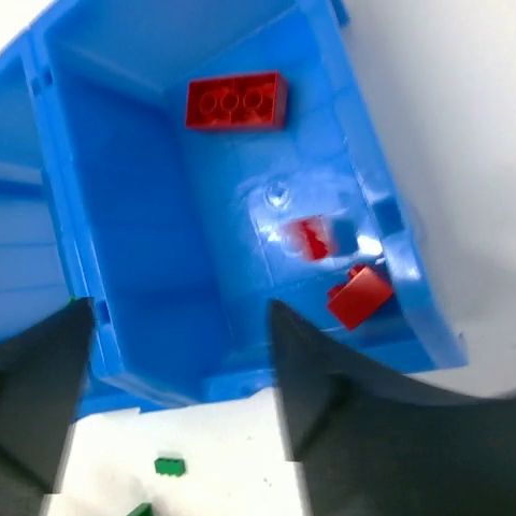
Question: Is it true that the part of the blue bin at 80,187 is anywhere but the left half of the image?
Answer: no

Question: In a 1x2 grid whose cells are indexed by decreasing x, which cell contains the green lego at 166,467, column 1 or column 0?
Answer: column 1

